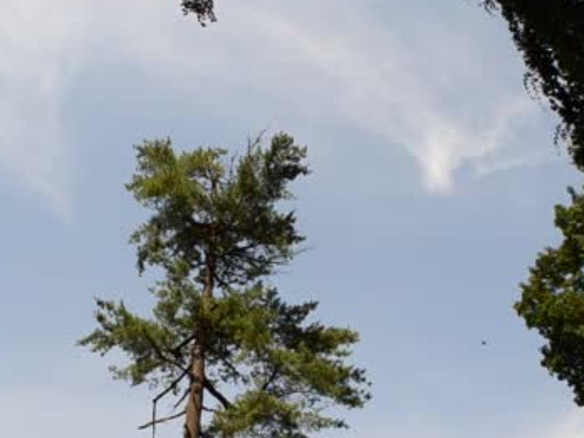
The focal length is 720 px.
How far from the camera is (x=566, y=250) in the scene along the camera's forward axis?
2022 centimetres

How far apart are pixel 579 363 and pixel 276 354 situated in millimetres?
8641

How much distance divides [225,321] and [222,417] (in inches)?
82.8

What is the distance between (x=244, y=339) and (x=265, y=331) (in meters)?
0.63

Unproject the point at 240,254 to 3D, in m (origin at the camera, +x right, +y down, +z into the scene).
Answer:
(-1.36, 0.93, 18.94)

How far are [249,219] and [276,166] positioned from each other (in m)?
1.53

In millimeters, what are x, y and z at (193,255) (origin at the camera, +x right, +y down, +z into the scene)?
(-2563, 959, 18651)

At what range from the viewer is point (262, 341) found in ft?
51.8

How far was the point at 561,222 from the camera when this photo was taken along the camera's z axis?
2091cm

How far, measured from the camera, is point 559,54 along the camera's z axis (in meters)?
6.32

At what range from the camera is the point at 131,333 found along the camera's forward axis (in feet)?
53.5

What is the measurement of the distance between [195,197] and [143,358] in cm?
428

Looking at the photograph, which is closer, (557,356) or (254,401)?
(254,401)

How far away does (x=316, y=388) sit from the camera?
16427 mm

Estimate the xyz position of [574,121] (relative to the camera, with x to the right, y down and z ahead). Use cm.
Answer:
(251, -87, 678)

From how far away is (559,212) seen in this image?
20982 millimetres

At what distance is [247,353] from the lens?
1609 cm

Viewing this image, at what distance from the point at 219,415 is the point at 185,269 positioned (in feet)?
13.3

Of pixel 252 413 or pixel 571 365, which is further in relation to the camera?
pixel 571 365

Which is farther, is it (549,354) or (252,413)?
(549,354)

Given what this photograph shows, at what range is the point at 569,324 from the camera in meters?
19.0
